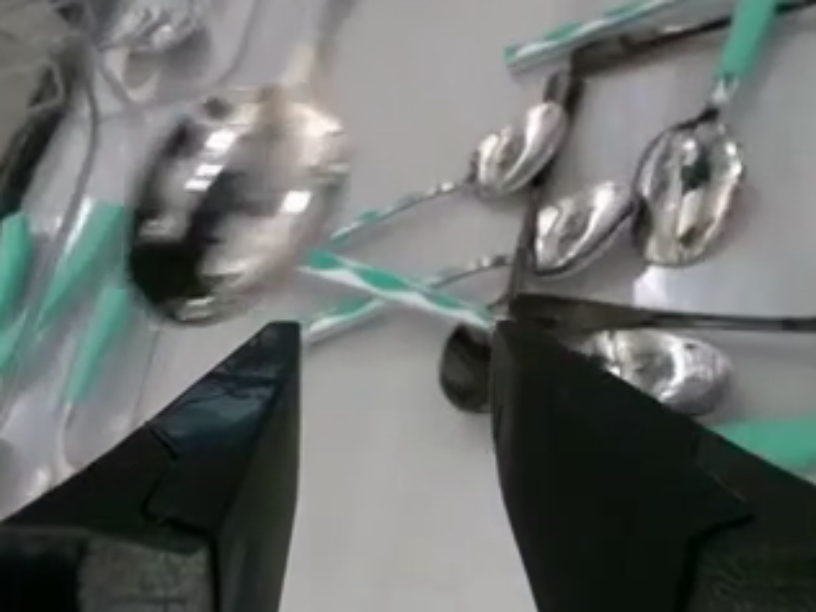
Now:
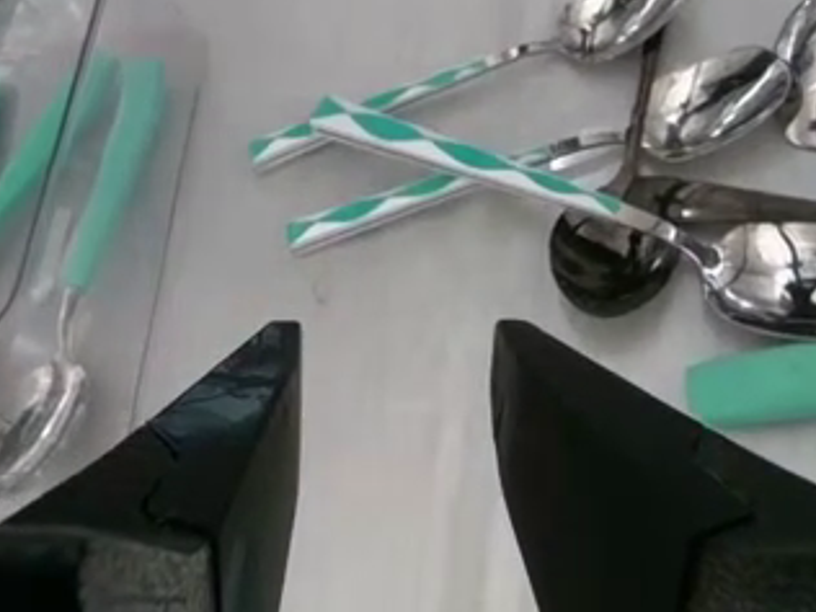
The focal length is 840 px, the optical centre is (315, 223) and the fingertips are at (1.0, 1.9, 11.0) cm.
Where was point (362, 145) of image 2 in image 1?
[299, 275]
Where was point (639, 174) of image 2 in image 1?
[521, 291]
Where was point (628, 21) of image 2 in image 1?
[517, 162]
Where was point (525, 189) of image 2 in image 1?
[423, 307]
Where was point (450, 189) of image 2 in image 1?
[368, 310]
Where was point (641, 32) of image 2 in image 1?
[527, 171]
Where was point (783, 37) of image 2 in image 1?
[643, 169]
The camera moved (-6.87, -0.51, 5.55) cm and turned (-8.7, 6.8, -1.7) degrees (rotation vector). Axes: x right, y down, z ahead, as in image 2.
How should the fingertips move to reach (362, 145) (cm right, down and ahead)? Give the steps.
Match in image 1: (299, 275)
Lens distortion: small
Corrected for the turn = (299, 275) rotated by (8.7, -6.8, 1.7) degrees = (199, 145)
Shift in x = 199 - 362 = -163 px
Pixels from centre = 199 - 315 = -116 px
Depth = (focal length * move right - pixels from centre * move ahead) / shift = (840 * (-6.87) - (-116) * 5.55) / (-163) = (-5770.8 - (-643.8)) / (-163) = -5127 / (-163) = 31.5 cm
Right of the camera = (x - centre x) * depth / focal length = (362 - 315) * 31.5 / 840 = 1.8 cm
Down from the camera = (y - centre y) * depth / focal length = (145 - 223) * 31.5 / 840 = -2.9 cm
From the fingertips = (right, down, depth) - fingertips = (1.8, -2.9, 31.5) - (1.0, 1.9, 11.0) = (0.8, -4.8, 20.5) cm
Is that point where the fingertips would close? no
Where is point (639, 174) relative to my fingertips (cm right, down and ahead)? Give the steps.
Match in image 1: (521, 291)
Lens distortion: small
Corrected for the turn = (521, 291) rotated by (8.7, -6.8, 1.7) degrees = (417, 167)
Shift in x = 417 - 639 = -222 px
Pixels from centre = 417 - 315 = 102 px
Depth = (focal length * move right - pixels from centre * move ahead) / shift = (840 * (-6.87) - 102 * 5.55) / (-222) = (-5770.8 - 566.1) / (-222) = -6336.9 / (-222) = 28.5 cm
Right of the camera = (x - centre x) * depth / focal length = (639 - 315) * 28.5 / 840 = 11.0 cm
Down from the camera = (y - centre y) * depth / focal length = (174 - 223) * 28.5 / 840 = -1.7 cm
From the fingertips = (right, down, depth) - fingertips = (11.0, -1.7, 28.5) - (1.0, 1.9, 11.0) = (10.0, -3.6, 17.5) cm
Is that point where the fingertips would close? no
